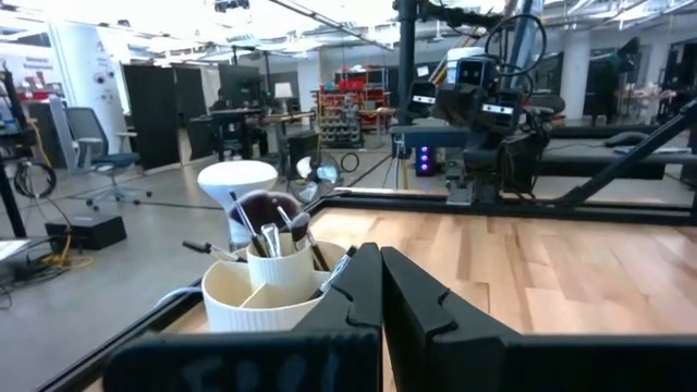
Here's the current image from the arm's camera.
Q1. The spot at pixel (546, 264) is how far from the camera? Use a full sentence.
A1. The distance between the lens and the spot at pixel (546, 264) is 16.7 inches.

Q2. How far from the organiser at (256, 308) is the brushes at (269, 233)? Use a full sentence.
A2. The real-world distance between the brushes at (269, 233) and the organiser at (256, 308) is approximately 2.6 inches.

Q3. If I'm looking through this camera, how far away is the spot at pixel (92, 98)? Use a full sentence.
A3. The depth of the spot at pixel (92, 98) is 151.5 inches.

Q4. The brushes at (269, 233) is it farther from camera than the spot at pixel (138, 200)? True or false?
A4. false

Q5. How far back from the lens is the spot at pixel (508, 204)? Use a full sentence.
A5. The camera depth at the spot at pixel (508, 204) is 23.0 inches.

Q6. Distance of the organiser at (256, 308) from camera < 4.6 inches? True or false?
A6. false

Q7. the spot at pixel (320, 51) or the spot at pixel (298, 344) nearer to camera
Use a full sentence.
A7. Looking at the spot at pixel (320, 51) and the spot at pixel (298, 344), the camera sits closer to the spot at pixel (298, 344).

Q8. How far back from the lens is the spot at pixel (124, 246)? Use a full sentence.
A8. The camera depth at the spot at pixel (124, 246) is 100.6 inches.

